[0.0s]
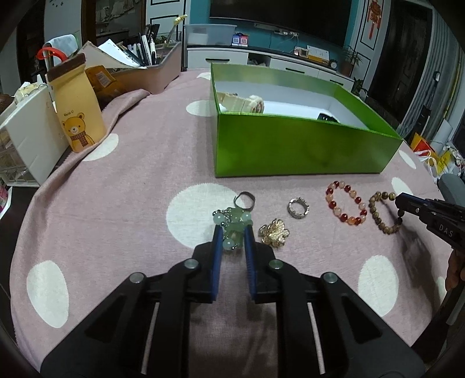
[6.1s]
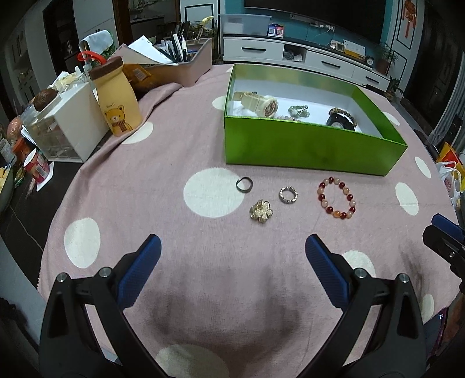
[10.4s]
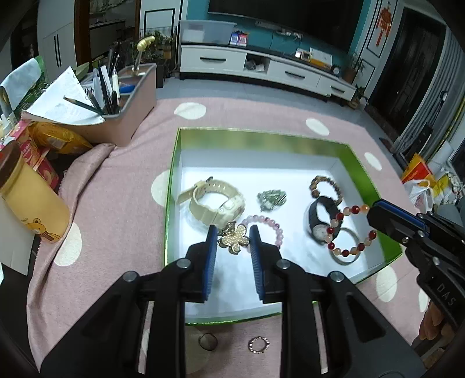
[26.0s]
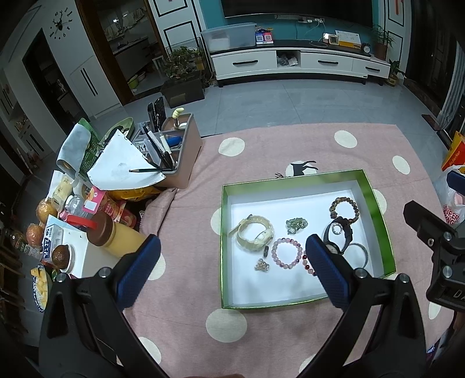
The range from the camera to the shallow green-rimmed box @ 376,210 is 23.7 cm.
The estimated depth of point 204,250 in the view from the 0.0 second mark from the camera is 9.0 cm.
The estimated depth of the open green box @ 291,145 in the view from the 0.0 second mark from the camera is 16.0 cm.
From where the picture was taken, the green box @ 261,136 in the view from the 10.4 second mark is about 23.0 cm away.
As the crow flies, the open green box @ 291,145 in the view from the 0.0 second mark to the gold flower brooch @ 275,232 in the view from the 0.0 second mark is 8.2 cm.
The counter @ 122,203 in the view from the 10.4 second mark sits 20.8 cm from the camera.
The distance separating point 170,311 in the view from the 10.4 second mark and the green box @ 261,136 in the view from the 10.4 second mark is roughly 22.0 cm.
